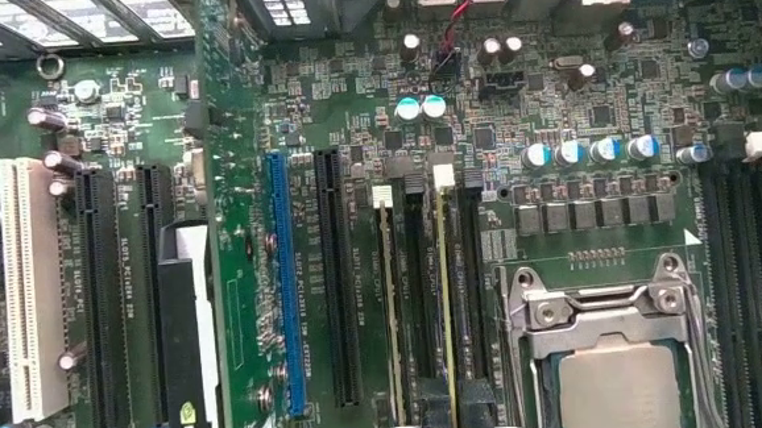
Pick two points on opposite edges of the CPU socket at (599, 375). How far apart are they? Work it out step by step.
Actual size ≈ 7.5 cm
Endpoints: (513, 384), (709, 365)
Apparent size = √((709 − 513)² + (384 − 365)²) = 197 px
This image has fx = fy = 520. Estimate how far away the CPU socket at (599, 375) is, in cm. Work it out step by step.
Distance = focal length × actual size ÷ apparent size = 520 × 7.5 ÷ 197 = 19.8 cm
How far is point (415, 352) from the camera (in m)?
0.187
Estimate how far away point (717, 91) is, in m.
0.202
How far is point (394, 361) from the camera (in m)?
0.185
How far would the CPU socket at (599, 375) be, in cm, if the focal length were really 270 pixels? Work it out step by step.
Distance = focal length × actual size ÷ apparent size = 270 × 7.5 ÷ 197 = 10.3 cm
